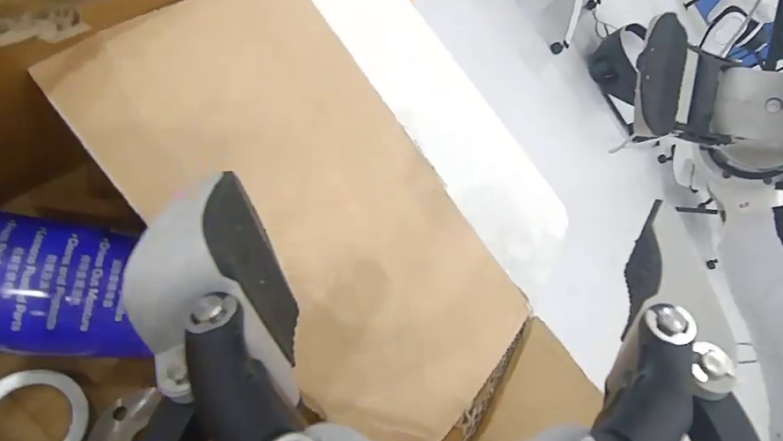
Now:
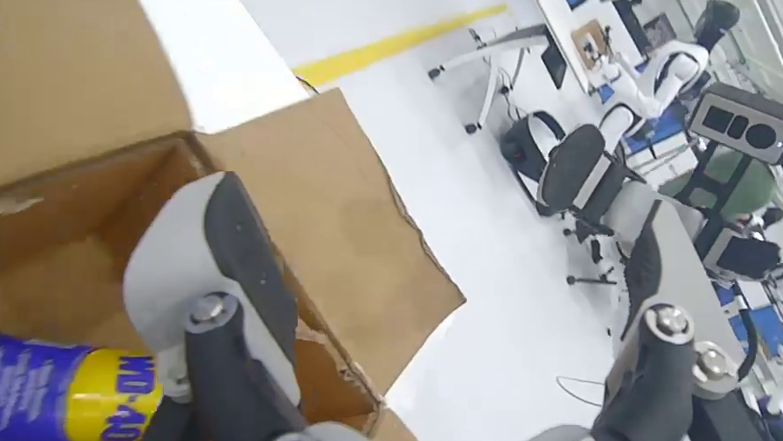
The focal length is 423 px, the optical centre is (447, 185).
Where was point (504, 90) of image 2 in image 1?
[591, 4]
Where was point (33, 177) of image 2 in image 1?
out of view
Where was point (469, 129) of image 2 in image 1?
[554, 48]
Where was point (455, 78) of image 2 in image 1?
out of view
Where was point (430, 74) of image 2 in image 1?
out of view
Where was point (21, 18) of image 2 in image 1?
out of view
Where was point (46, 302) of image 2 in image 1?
hidden
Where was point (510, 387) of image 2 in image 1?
[604, 317]
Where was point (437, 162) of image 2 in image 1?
[521, 86]
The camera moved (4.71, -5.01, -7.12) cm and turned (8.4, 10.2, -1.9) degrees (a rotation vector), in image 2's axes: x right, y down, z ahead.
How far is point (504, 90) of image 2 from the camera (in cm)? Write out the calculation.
Match in image 1: (591, 4)
Lens distortion: small
Without the rotation = (591, 4) rotated by (-8.4, -10.2, 1.9) degrees = (510, 83)
Shift in y = 83 - 90 = -7 px, too small to triangulate
Depth by eye ~ 332.9 cm
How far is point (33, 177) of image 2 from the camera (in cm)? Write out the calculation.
Match in image 1: out of view, so can't triangulate
Depth by eye ~ 19.4 cm
